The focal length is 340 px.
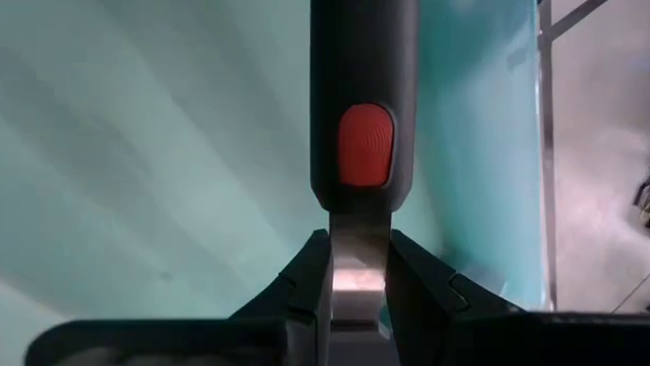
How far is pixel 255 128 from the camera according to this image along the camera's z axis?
0.453 feet

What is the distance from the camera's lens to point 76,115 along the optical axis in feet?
0.36

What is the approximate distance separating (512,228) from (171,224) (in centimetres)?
16.4

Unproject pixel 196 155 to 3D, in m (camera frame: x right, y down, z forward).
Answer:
(-0.050, -0.011, 0.132)

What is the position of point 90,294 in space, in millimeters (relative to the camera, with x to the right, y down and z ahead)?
(-91, 43, 132)

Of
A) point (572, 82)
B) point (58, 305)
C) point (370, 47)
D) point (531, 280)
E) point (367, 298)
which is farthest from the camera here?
point (572, 82)

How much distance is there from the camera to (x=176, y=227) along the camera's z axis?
5.43 inches

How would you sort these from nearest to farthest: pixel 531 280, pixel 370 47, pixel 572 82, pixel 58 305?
pixel 370 47 < pixel 58 305 < pixel 531 280 < pixel 572 82

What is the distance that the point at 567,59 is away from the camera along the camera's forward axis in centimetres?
163.1

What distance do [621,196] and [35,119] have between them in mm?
3369

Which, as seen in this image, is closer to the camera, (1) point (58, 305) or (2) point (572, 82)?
(1) point (58, 305)

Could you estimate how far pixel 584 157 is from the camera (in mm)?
2055

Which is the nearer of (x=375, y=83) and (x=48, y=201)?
(x=375, y=83)

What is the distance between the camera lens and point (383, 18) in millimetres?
77

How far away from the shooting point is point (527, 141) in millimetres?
140

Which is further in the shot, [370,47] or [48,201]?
[48,201]

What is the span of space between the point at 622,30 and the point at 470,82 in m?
2.35

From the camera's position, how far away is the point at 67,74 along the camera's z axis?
0.10 meters

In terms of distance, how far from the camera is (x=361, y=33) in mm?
77

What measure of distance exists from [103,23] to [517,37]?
13.6cm

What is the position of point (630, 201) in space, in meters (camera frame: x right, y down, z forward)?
(2.431, 0.151, 2.644)

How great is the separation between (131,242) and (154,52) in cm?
7.2
